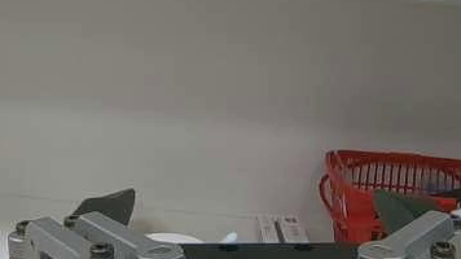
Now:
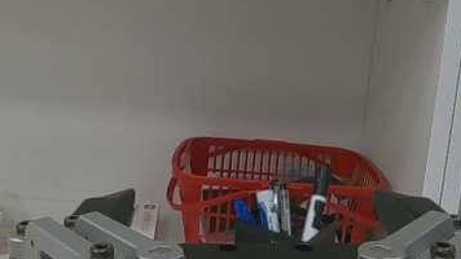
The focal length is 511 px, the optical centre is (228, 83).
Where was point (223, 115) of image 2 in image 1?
[359, 128]
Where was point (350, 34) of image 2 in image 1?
out of view
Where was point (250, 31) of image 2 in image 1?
[390, 44]
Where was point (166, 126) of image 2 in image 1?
[301, 138]
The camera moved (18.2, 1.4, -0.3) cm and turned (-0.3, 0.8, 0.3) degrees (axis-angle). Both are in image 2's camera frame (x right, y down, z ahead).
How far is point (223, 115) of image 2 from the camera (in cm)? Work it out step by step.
In image 1: (359, 128)
Lens distortion: small
With the camera's turn undone = (359, 128) rotated by (0.3, -0.8, -0.3) degrees = (352, 124)
Disparity in x = 352 - 223 = 129 px
Pixels from centre = 352 - 228 = 124 px
Depth = (focal length * move right - pixels from centre * move ahead) / disparity = (511 * 18.2 - 124 * (-0.3)) / 129 = (9300.2 - (-37.2)) / 129 = 9337.4 / 129 = 72.4 cm
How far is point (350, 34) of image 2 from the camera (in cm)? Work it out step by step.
In image 1: out of view, so can't triangulate
Estimated depth ≈ 70.7 cm
